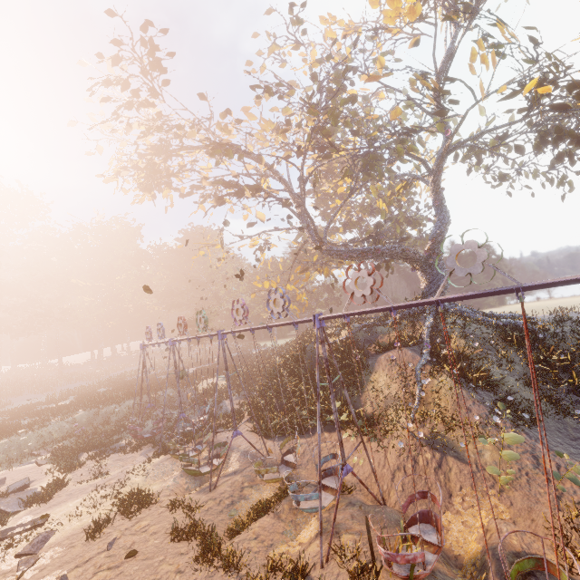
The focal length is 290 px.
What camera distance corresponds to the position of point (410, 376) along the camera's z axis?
1459 centimetres

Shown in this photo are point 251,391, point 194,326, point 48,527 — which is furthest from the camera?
point 194,326

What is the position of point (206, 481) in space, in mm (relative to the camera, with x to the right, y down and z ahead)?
(-3887, 8887, 13445)

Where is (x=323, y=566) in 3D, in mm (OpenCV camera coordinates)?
(827, 6925, 7254)

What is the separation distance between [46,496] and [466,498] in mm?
17135

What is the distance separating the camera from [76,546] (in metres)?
9.63

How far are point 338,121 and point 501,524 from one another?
17.8 metres

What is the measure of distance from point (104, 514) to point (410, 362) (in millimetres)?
14855

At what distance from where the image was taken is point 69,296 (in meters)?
61.0

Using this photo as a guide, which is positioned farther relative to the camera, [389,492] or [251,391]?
[251,391]

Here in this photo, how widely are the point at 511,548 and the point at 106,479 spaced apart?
53.4 ft

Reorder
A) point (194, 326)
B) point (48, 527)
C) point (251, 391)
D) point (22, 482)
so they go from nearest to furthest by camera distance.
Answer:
point (48, 527), point (22, 482), point (251, 391), point (194, 326)

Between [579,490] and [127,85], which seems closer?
[579,490]

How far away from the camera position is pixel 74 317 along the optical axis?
2223 inches

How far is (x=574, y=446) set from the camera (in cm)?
1063

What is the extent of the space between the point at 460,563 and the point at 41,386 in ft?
209

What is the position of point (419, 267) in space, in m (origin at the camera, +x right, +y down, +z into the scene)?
(9.60, -1.65, 21.56)

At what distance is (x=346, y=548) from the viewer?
759 cm

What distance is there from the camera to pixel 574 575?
627 centimetres

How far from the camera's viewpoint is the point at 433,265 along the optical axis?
69.3 feet

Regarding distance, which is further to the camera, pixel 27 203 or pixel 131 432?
pixel 27 203

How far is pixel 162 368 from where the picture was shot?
52.3 m

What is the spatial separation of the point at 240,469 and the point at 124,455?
8.85m
